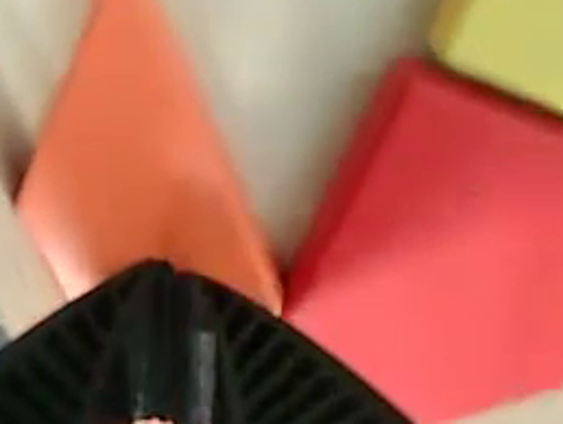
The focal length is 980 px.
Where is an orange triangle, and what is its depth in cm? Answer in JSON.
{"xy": [132, 180], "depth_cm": 11.5}
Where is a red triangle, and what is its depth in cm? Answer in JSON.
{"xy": [496, 256], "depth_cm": 11.8}
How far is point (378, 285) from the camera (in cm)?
12.0
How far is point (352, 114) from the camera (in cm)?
11.9
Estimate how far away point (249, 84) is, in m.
0.118
